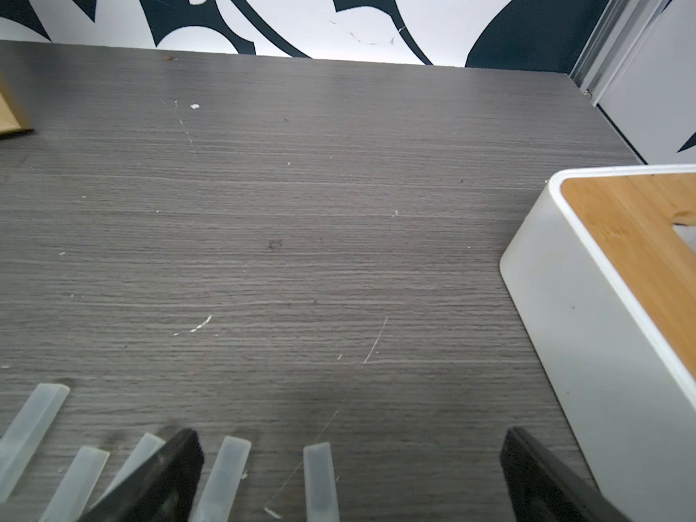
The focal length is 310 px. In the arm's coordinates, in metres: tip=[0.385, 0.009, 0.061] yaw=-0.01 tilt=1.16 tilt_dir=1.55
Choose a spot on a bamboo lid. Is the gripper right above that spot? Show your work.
Bamboo lid: at (672, 298)
Going straight down, the gripper lands at: (357, 472)
Offset right in the image ~ 0.120 m
Offset up in the image ~ 0.046 m
Image right, in the arm's axes = (cos(yaw), sin(yaw)) = (cos(-0.01), sin(-0.01)) = (1.000, -0.010)
Image up, in the arm's axes = (-sin(yaw), cos(yaw)) = (0.010, 1.000)
Move = offset right * image right + offset up * image up = 0.120 * (1.000, -0.010) + 0.046 * (0.010, 1.000) = (0.120, 0.045) m
New position = tip + move = (0.385, 0.009) + (0.120, 0.045) = (0.505, 0.054) m
Distance to move = sqrt(0.120**2 + 0.045**2) = 0.128 m
Lined up (within 0.02 m)? 0.128 >= 0.02, so no
